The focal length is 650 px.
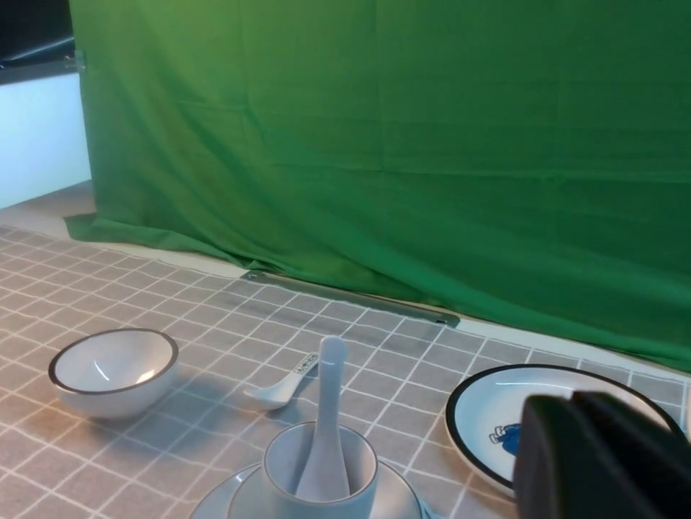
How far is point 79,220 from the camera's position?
1063mm

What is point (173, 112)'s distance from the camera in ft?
3.006

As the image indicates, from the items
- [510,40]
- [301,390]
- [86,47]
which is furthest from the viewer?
[86,47]

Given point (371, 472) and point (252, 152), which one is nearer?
point (371, 472)

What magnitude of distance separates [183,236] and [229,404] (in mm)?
399

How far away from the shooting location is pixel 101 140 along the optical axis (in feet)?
3.253

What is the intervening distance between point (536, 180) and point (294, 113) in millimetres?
309

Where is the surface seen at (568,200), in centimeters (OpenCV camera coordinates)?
(23.5, -6.2, 69.8)

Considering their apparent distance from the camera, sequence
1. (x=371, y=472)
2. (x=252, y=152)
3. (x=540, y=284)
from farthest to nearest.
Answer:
(x=252, y=152) → (x=540, y=284) → (x=371, y=472)

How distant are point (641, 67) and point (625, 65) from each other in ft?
0.049

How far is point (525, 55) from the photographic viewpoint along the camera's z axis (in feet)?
2.219

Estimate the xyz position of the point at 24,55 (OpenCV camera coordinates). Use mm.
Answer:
(-884, -559, 1795)

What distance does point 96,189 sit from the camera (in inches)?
40.23

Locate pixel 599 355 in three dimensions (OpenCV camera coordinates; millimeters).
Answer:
(267, 101, 694)

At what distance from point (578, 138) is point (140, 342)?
1.591 ft

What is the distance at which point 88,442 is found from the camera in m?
0.567

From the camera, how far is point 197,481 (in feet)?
1.713

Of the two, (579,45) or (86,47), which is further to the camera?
(86,47)

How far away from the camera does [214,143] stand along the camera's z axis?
89.6cm

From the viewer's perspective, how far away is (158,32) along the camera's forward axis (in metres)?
0.890

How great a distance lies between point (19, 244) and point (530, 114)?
0.758 m

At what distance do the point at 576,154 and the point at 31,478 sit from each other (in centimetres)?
59.1

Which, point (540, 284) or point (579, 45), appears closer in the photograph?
point (579, 45)
